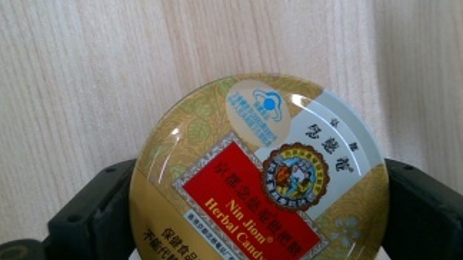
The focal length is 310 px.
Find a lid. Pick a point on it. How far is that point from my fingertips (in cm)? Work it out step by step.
Where the fingertips would meet: pixel (252, 172), depth ≈ 11.2 cm
Lid: pixel (259, 193), depth ≈ 8.1 cm
Forward = object depth − fingertip depth = 8.1 − 11.2 = -3.1 cm
Right of the fingertips ≈ -0.1 cm
Down from the fingertips ≈ 0.4 cm
Straight-line distance = √(forward² + right² + down²) = √((-3.1)² + (-0.1)² + 0.4²) = 3.1 cm
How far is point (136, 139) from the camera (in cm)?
10.1
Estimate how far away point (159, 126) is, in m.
0.069
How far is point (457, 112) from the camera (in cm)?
10.6
